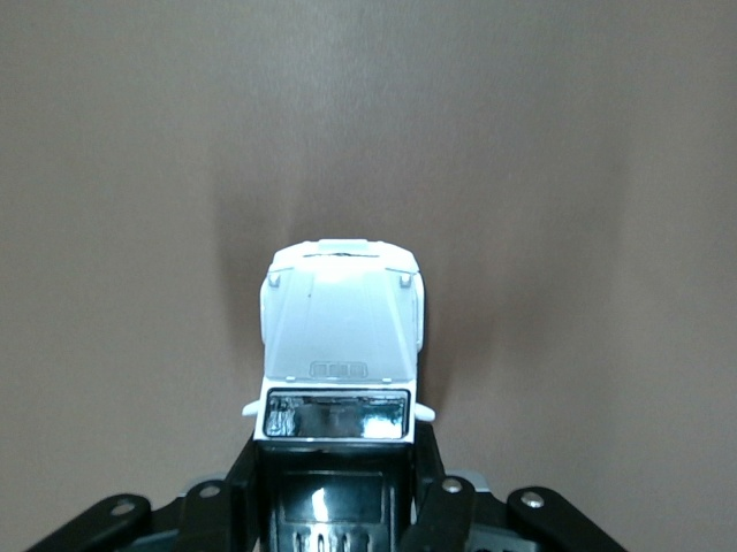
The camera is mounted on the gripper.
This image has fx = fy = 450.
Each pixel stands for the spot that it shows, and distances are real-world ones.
1. What is the distance between point (563,223) and point (390,116), measured point to point?
I'd say 2.8 inches.
2. What is the distance between point (506,173) and point (88,107), measured point to point?
I'd say 5.9 inches.
3. What is the distance between point (662,461) and point (599,30), measured point to point?
I'd say 6.3 inches.
